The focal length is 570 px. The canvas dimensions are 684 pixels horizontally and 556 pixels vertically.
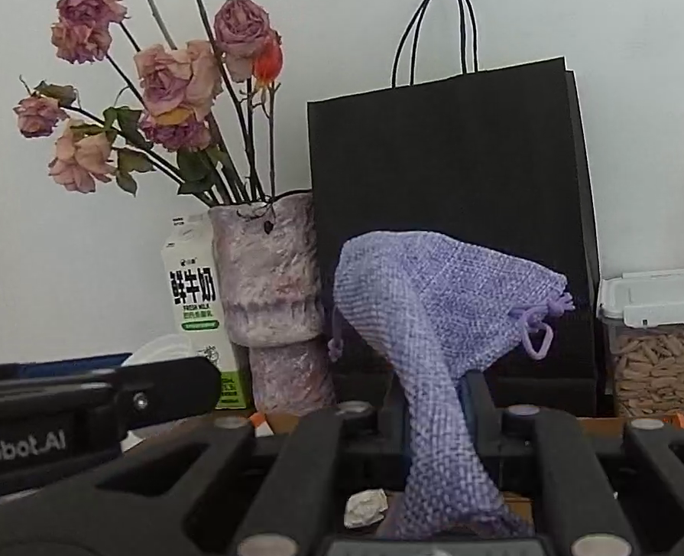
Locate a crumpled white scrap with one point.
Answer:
[365, 508]

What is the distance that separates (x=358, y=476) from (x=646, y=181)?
0.497 m

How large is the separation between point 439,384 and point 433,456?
1.9cm

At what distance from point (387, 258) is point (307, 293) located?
417 mm

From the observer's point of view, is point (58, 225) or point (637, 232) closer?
point (637, 232)

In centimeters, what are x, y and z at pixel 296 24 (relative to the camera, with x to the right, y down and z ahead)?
(-6.2, -29.3, 62.0)

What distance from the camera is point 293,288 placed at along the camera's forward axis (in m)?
0.569

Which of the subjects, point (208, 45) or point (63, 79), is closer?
point (208, 45)

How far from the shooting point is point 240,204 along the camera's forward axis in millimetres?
555

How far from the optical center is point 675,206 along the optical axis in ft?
1.550

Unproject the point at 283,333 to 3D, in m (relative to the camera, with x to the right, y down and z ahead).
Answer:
(-0.060, 0.056, 0.573)

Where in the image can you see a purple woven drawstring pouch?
(436, 301)

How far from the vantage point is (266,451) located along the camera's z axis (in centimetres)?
9.0

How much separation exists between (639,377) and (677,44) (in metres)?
0.314

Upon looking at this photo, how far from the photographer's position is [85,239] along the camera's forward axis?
0.890m

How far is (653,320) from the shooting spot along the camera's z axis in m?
0.395

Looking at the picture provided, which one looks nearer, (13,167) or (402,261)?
(402,261)

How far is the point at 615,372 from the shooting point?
43.2 centimetres

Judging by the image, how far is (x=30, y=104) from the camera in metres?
0.575
